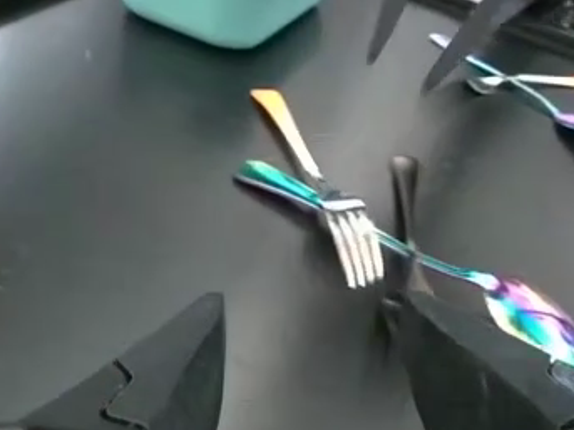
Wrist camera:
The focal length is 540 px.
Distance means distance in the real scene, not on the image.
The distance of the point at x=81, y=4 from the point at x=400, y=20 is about 28.8 centimeters.
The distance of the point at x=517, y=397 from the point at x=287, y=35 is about 41.3 centimeters.
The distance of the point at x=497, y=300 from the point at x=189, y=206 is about 15.0 centimeters.
